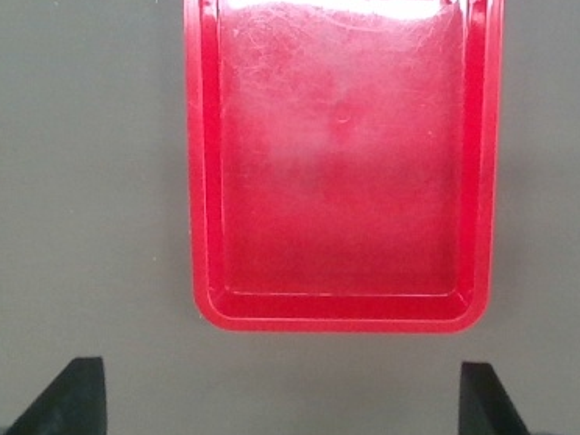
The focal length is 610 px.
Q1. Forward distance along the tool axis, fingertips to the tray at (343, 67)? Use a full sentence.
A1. Along the gripper's pointing direction, the tray at (343, 67) lies ahead of the fingertips by 38.3 centimetres.

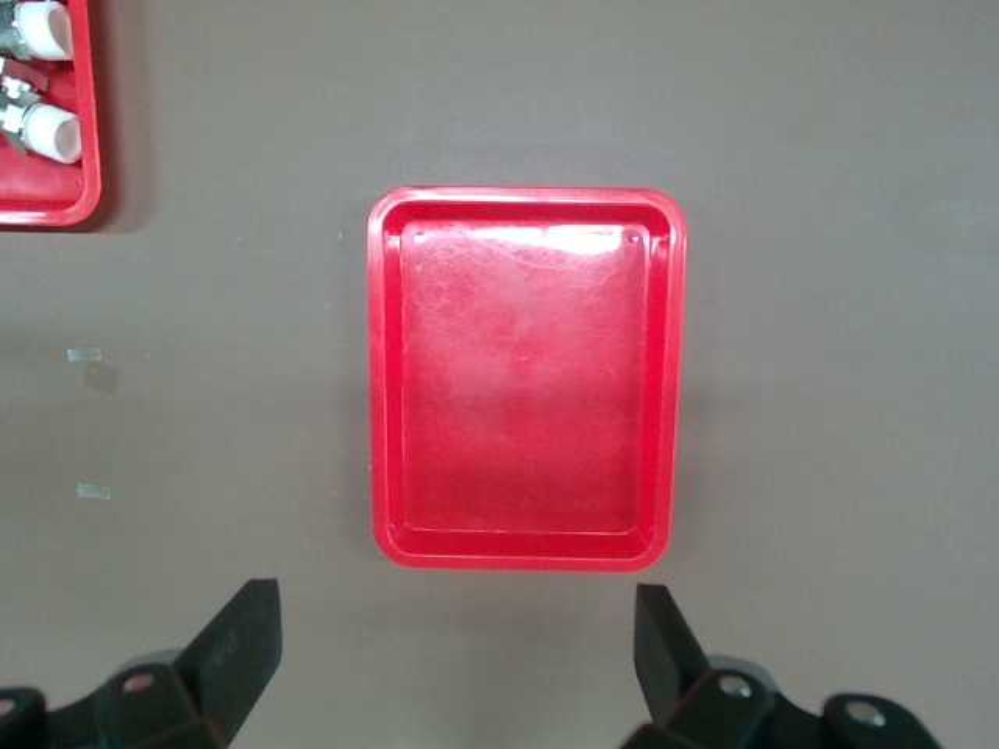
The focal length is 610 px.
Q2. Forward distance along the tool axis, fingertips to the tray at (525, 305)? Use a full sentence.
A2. Along the gripper's pointing direction, the tray at (525, 305) lies ahead of the fingertips by 38.2 centimetres.

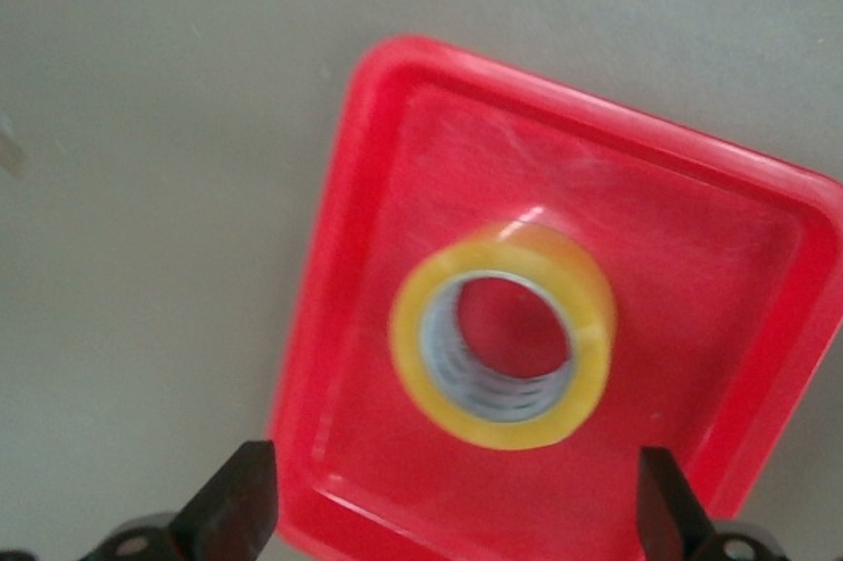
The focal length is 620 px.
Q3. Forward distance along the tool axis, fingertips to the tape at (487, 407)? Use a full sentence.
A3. Along the gripper's pointing direction, the tape lies ahead of the fingertips by 16.0 centimetres.

